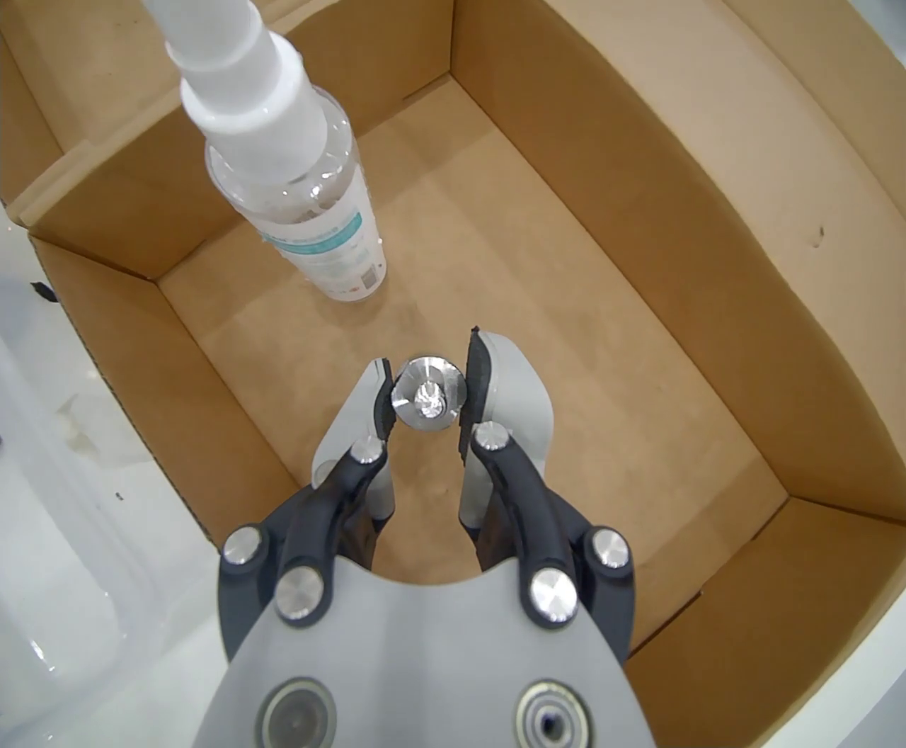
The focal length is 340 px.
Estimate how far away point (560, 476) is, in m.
0.171
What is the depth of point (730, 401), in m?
0.172
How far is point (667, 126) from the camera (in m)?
0.118
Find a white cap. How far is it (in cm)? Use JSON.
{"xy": [266, 118], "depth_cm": 6.6}
